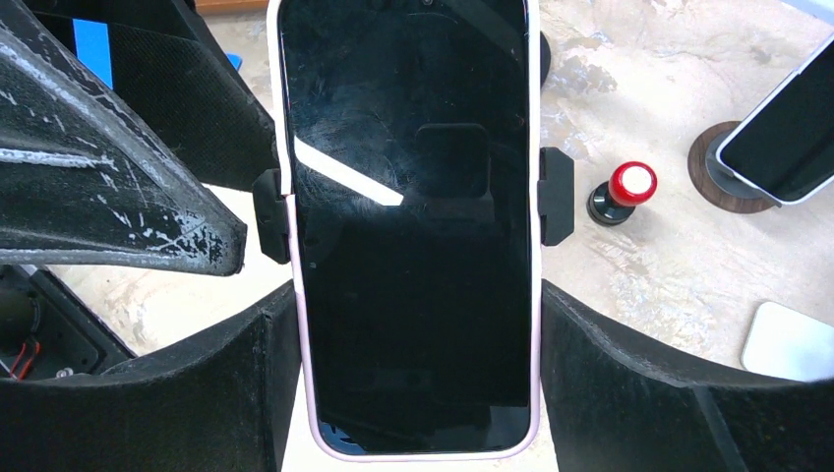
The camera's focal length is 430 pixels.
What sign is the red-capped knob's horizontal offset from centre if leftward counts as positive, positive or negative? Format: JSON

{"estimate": "negative"}

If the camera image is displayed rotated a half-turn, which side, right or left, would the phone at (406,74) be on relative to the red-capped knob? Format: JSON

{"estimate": "right"}

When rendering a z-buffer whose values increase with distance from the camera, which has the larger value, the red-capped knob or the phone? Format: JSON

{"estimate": "the red-capped knob"}

